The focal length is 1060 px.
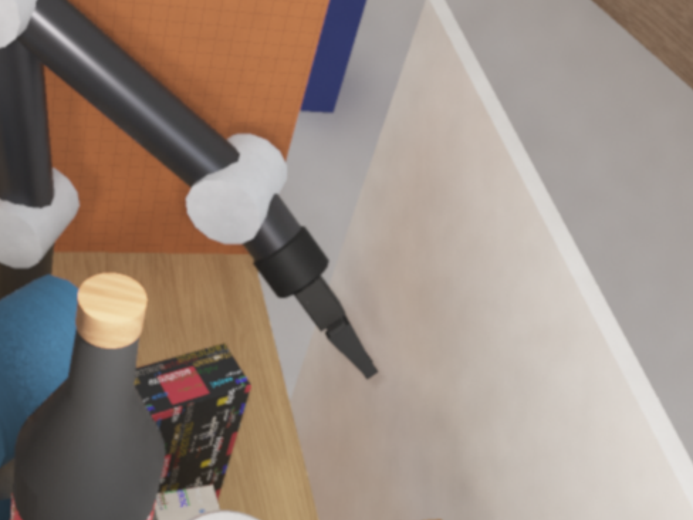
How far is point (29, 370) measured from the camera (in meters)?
0.71

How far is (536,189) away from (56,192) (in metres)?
0.50

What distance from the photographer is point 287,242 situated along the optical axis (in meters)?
1.07

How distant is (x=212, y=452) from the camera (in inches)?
41.52

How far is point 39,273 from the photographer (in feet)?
3.82

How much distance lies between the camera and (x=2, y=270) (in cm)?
116.1

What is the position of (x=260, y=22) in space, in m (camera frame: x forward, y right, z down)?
(1.190, -0.096, -0.267)

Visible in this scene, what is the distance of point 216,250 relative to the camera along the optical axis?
4.698ft

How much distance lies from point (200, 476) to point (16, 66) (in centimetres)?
44.2

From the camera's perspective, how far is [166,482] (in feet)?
3.44

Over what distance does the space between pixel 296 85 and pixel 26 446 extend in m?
0.81

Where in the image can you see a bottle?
(87, 472)

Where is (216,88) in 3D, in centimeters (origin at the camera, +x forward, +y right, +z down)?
(124.1, -15.2, -20.0)

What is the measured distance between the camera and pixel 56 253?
136.3cm
